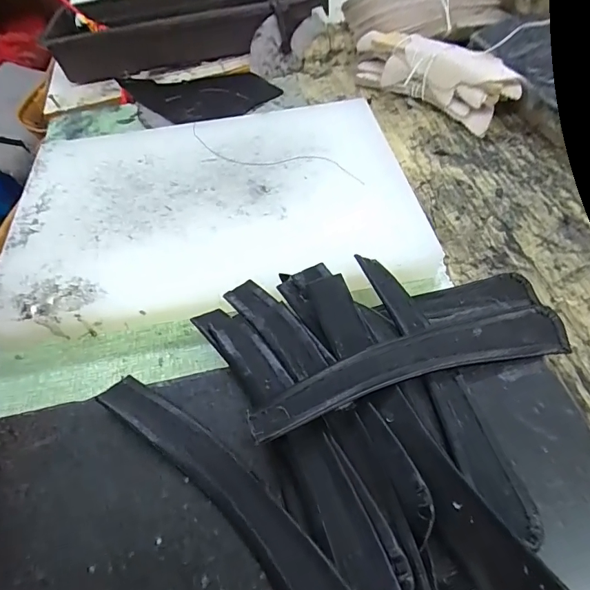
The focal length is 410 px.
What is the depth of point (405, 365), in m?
0.19
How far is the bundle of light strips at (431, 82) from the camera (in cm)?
39.6
